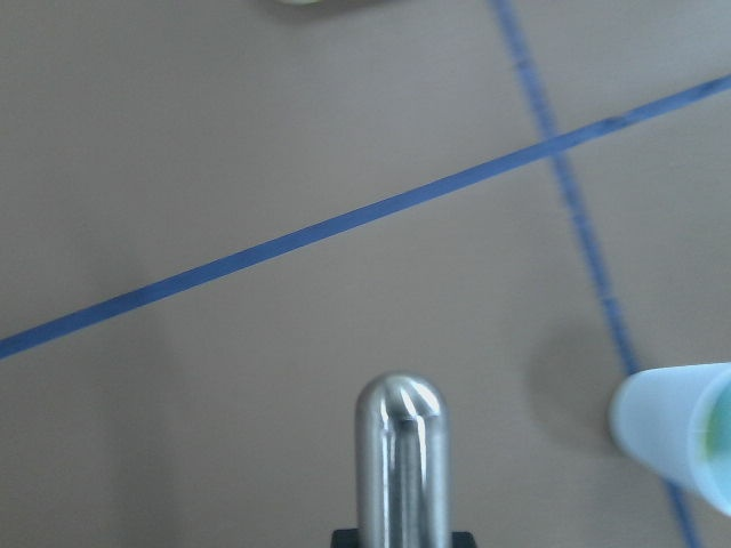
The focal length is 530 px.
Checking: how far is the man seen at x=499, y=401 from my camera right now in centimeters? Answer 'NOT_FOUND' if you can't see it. NOT_FOUND
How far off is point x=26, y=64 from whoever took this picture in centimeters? 30.2 centimetres
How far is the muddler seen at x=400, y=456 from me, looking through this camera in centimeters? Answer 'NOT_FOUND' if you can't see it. 12.4 centimetres
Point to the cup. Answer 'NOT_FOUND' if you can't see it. x=674, y=440
